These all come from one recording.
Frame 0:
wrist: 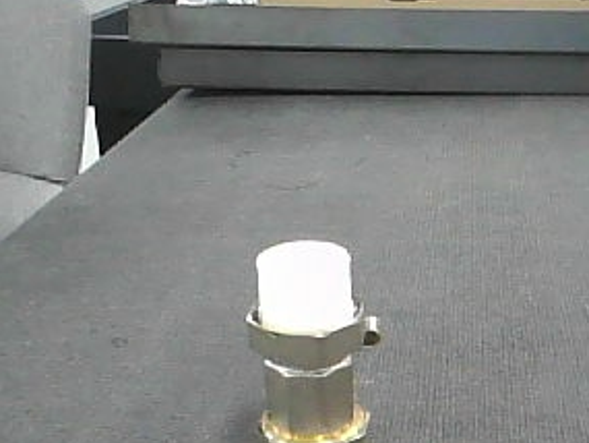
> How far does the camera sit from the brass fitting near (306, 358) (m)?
0.333
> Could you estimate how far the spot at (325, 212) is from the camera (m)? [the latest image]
0.652
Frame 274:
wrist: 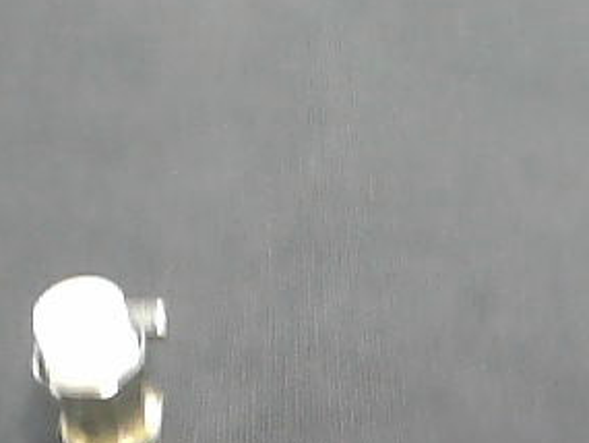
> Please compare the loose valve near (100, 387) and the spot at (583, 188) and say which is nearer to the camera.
loose valve near (100, 387)
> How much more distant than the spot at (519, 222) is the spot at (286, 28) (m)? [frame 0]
0.300
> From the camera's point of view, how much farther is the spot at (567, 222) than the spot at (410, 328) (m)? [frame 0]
0.123
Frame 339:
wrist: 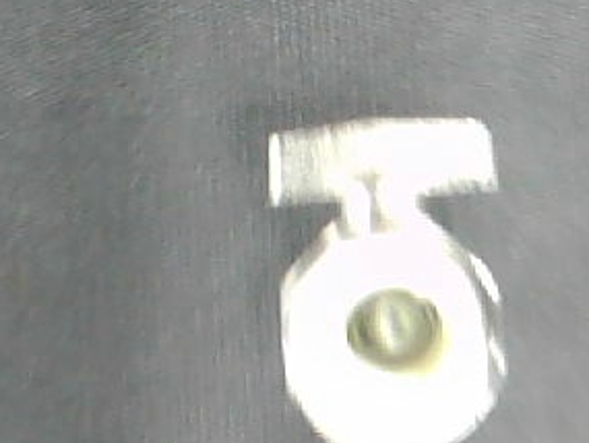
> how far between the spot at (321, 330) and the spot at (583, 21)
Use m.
0.110
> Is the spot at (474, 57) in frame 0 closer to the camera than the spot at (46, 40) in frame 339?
No.
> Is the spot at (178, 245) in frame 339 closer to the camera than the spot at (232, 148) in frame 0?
Yes.
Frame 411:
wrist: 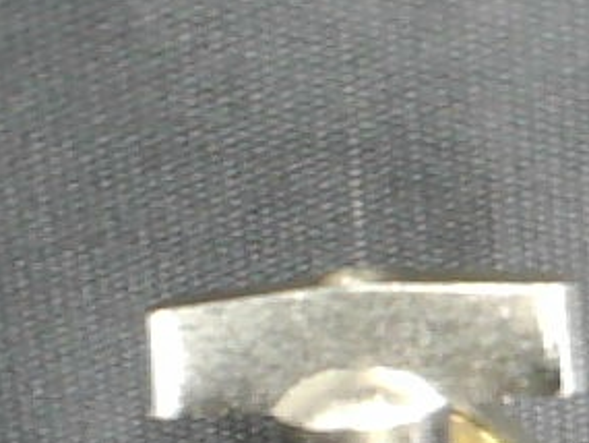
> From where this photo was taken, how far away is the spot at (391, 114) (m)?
0.149
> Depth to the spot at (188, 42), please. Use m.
0.149
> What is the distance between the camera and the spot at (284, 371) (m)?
0.109
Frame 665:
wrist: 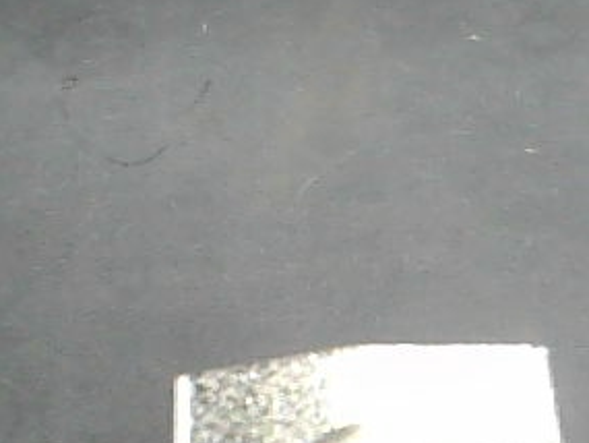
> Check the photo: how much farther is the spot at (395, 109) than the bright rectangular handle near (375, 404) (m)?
0.574
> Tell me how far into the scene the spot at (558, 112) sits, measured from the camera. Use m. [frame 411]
0.147
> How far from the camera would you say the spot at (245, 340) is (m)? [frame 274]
0.474
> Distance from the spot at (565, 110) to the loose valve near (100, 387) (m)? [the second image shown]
0.348
